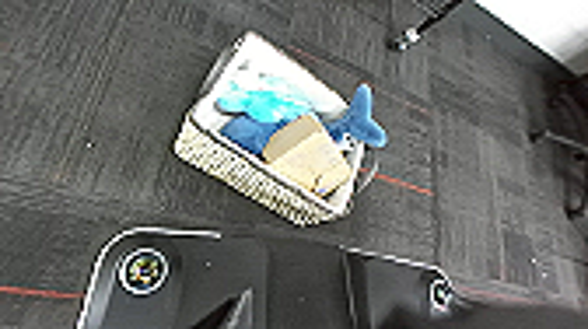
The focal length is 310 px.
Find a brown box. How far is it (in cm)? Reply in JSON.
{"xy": [309, 155], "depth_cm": 65.7}
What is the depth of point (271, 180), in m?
0.656
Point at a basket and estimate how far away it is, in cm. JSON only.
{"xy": [236, 173], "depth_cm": 68.1}
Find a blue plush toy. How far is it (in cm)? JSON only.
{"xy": [358, 117], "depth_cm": 73.9}
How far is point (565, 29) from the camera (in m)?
1.482
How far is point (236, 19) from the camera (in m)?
0.903
